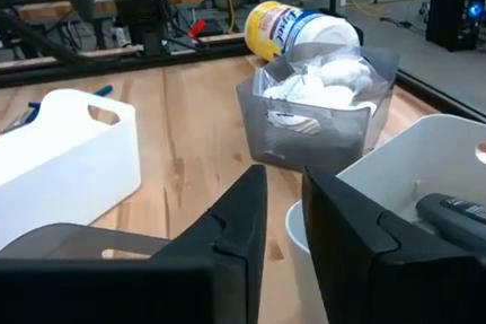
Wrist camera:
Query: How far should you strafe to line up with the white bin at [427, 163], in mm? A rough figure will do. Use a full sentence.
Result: The left-right offset of the white bin at [427, 163] with respect to the end effector is 138 mm right.
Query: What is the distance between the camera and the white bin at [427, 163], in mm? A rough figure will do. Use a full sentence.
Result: The white bin at [427, 163] lies at roughly 317 mm from the camera.
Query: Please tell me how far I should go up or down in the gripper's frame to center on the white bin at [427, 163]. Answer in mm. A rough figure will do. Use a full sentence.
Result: The up/down offset of the white bin at [427, 163] from the tool axis, in the gripper's own frame, is 89 mm down.
